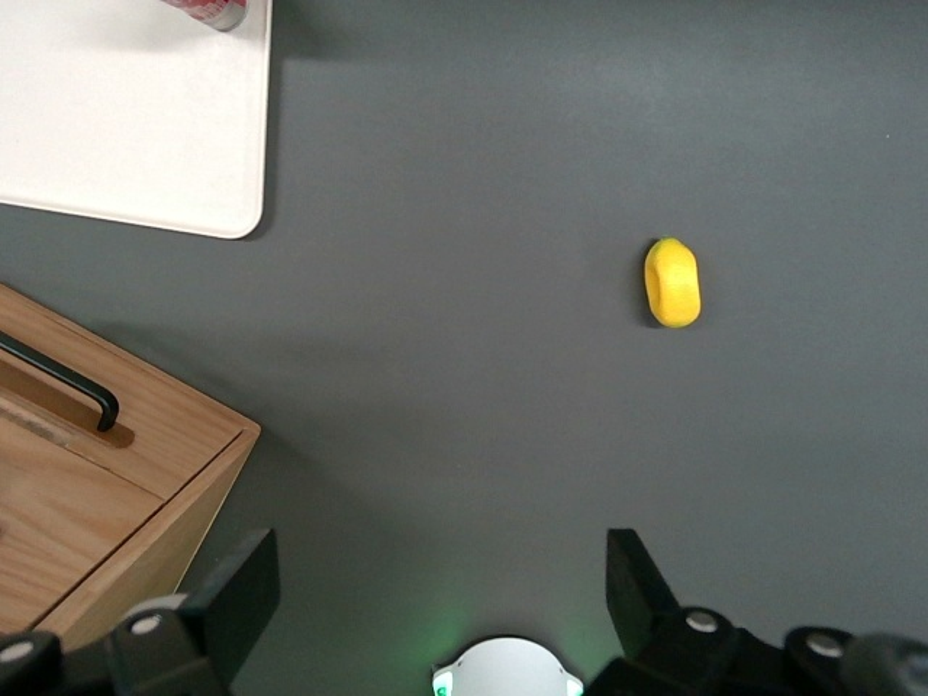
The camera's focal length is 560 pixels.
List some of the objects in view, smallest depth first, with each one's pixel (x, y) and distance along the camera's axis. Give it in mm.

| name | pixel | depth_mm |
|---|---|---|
| wooden box | [94, 525] | 393 |
| yellow object | [672, 284] | 507 |
| white tray | [138, 112] | 519 |

